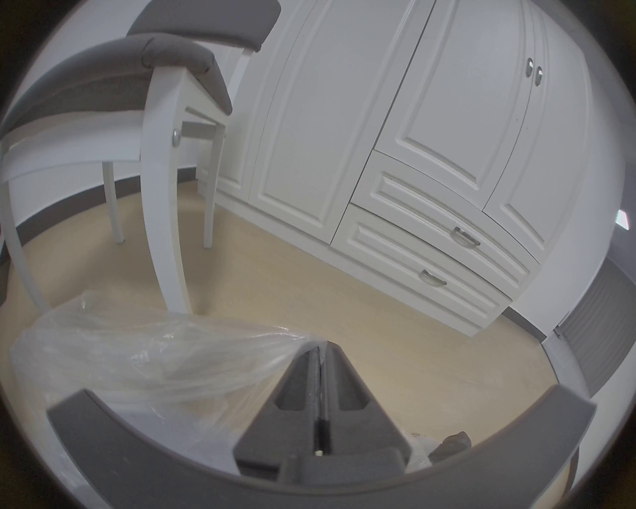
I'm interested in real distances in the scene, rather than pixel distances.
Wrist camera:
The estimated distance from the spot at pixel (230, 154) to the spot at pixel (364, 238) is 65.5 centimeters.
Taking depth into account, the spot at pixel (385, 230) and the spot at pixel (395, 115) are 36.3 centimeters apart.
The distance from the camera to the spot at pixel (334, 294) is 56.9 centimeters.
